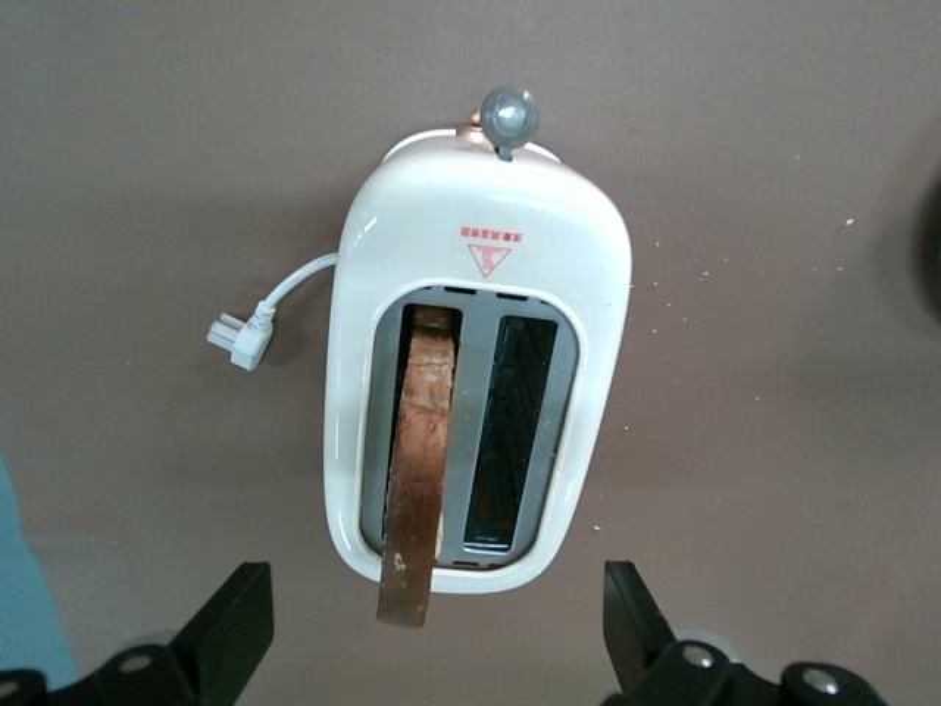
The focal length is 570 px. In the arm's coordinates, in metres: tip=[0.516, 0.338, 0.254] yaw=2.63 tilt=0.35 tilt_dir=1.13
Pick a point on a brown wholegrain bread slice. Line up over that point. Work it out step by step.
Brown wholegrain bread slice: pixel (419, 447)
Spot straight below the gripper: (442, 504)
Error right in the picture: about -0.007 m
Error up in the picture: about 0.017 m
Picture right, in the arm's axes = (cos(yaw), sin(yaw)) = (cos(2.63), sin(2.63)) = (-0.872, 0.490)
Picture up, in the arm's axes = (-sin(yaw), cos(yaw)) = (-0.490, -0.872)
Move = error right * picture right + error up * picture up = -0.007 * (-0.872, 0.490) + 0.017 * (-0.490, -0.872) = (-0.002, -0.018) m
New position = tip + move = (0.516, 0.338) + (-0.002, -0.018) = (0.514, 0.320) m
Distance to move = sqrt((-0.002)^2 + (-0.018)^2) = 0.018 m
Lined up already (within 0.02 m)? 0.018 < 0.02, so yes
